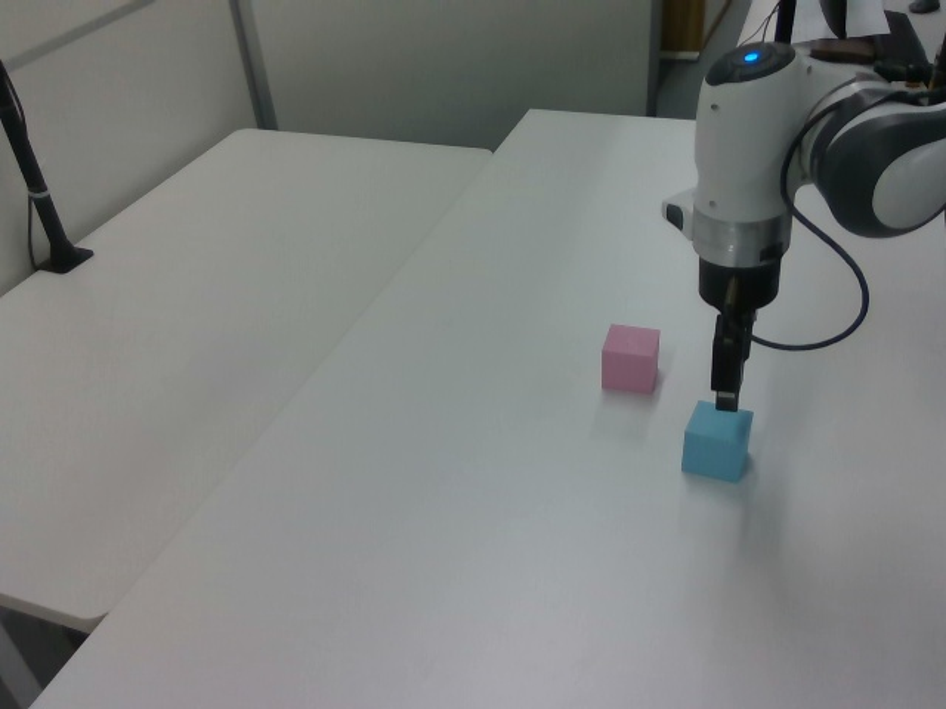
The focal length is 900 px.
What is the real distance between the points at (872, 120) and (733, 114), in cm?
10.4
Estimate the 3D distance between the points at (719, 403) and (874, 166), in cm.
30.2
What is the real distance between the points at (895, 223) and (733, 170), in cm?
13.4
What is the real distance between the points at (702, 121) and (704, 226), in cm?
9.8
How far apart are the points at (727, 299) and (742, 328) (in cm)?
3.6
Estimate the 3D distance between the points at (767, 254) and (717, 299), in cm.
6.8
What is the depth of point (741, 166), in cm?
75.3
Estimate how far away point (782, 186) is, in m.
0.777
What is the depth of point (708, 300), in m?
0.864
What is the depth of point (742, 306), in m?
0.848
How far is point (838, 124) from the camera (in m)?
0.718
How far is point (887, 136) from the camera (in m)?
0.673
